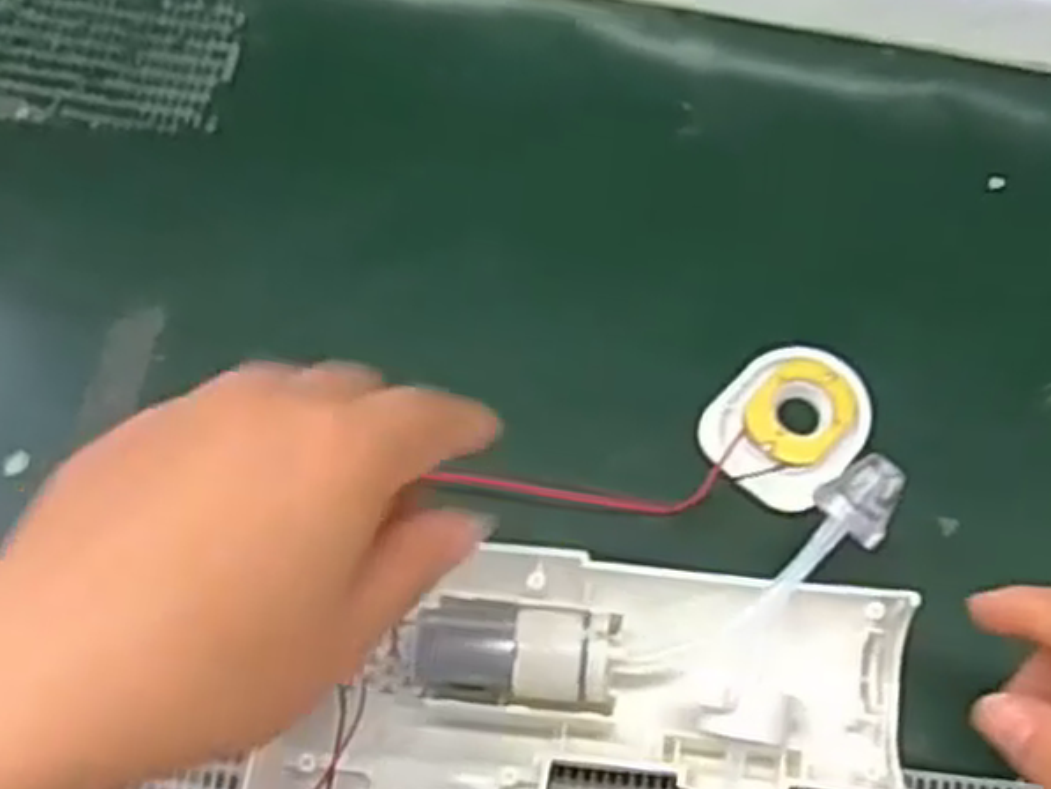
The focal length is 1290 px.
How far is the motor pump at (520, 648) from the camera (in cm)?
38.5
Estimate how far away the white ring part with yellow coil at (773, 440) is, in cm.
44.9
